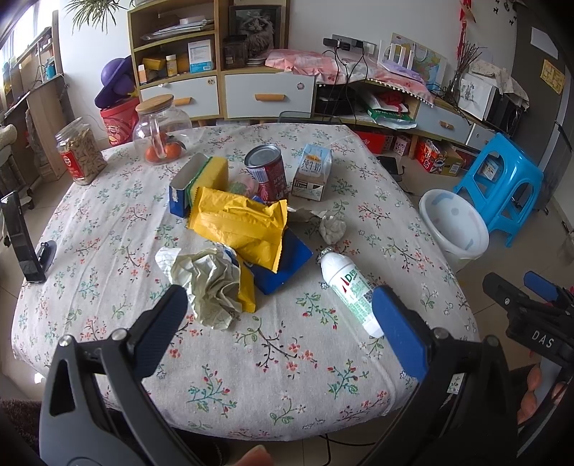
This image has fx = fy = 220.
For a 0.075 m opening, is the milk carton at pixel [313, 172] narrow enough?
yes
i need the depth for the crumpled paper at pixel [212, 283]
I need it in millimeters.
approximately 209 mm
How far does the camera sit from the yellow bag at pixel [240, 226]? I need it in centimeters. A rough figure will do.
approximately 23 cm
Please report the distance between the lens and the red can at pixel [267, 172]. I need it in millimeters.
approximately 270 mm
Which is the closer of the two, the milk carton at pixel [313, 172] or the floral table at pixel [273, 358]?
the floral table
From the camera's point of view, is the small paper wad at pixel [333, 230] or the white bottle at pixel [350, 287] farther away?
the small paper wad
